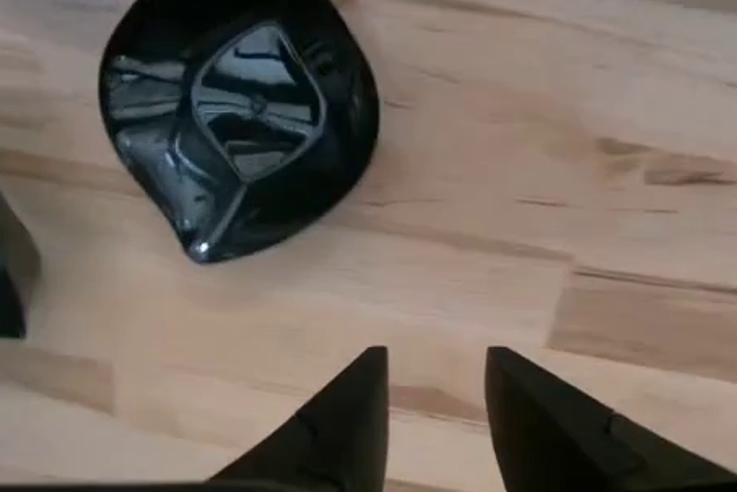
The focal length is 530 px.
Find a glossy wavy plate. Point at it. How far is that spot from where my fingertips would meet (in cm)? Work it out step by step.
Where the fingertips would meet: pixel (447, 365), depth ≈ 10.9 cm
Glossy wavy plate: pixel (241, 113), depth ≈ 16.6 cm
Forward = object depth − fingertip depth = 16.6 − 10.9 = 5.7 cm
Right of the fingertips ≈ -5.9 cm
Down from the fingertips ≈ -7.0 cm
Distance = √(forward² + right² + down²) = √(5.7² + (-5.9)² + (-7.0)²) = 10.8 cm
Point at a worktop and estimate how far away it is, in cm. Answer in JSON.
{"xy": [710, 196], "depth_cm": 19.2}
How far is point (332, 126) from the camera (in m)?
0.167
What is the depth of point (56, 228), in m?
0.221
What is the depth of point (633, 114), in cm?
18.3
